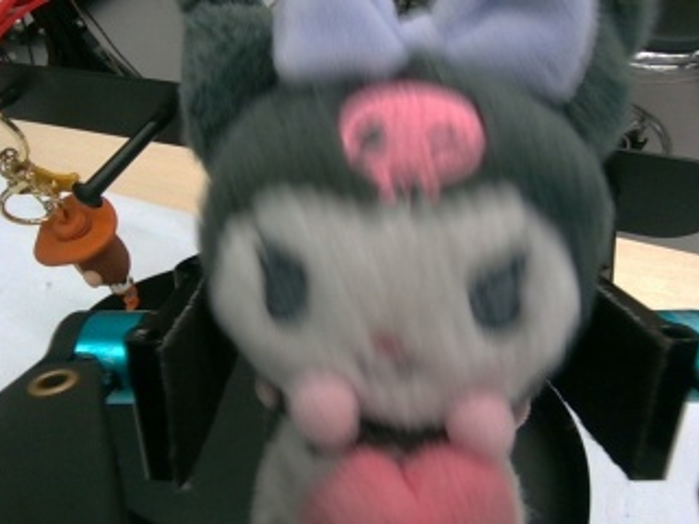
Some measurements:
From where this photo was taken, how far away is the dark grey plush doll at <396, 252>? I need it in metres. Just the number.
0.054
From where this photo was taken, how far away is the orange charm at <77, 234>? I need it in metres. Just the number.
0.206
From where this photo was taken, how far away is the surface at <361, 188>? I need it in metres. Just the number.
0.056
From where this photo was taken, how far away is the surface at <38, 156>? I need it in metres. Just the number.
0.434
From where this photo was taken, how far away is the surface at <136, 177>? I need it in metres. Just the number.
0.409
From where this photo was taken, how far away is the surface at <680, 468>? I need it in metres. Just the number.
0.247
